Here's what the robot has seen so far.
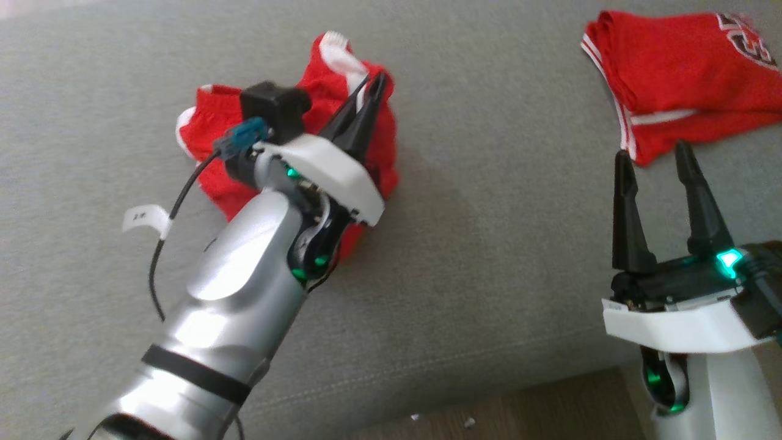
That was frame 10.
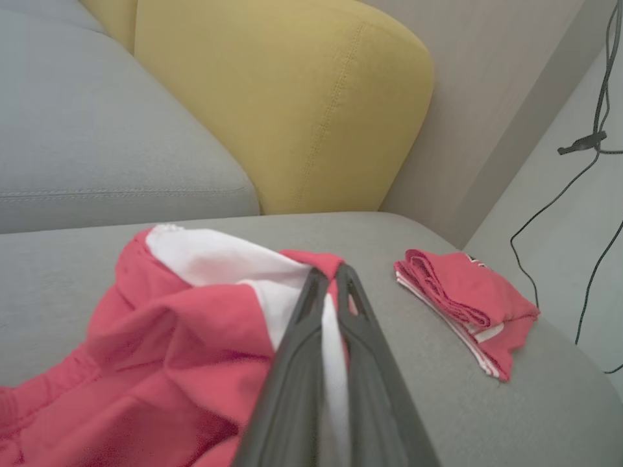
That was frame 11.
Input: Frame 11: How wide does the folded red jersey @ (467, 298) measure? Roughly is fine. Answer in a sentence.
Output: The width across the folded red jersey @ (467, 298) works out to 16 cm.
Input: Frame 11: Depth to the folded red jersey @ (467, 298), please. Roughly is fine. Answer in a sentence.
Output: The scene depth at the folded red jersey @ (467, 298) is 38 cm.
